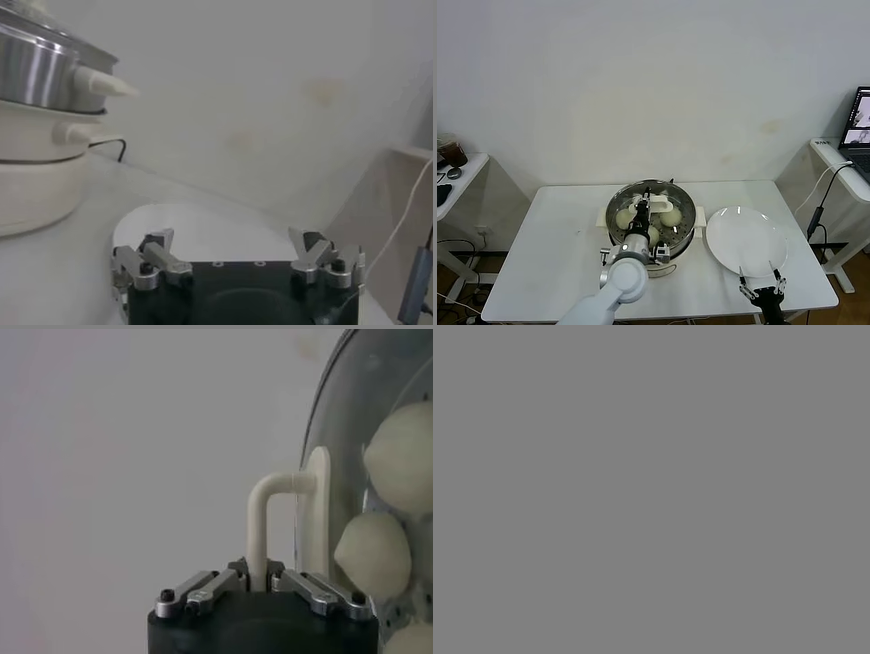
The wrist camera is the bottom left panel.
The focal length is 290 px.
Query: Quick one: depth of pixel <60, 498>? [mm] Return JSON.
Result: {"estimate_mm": 528}
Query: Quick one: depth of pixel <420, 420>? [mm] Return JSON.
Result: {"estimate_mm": 174}
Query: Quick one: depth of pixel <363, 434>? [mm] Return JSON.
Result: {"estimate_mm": 260}
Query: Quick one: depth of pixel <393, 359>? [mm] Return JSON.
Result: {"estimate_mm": 196}
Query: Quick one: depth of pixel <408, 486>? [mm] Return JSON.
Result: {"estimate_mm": 178}
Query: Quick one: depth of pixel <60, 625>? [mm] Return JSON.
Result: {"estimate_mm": 510}
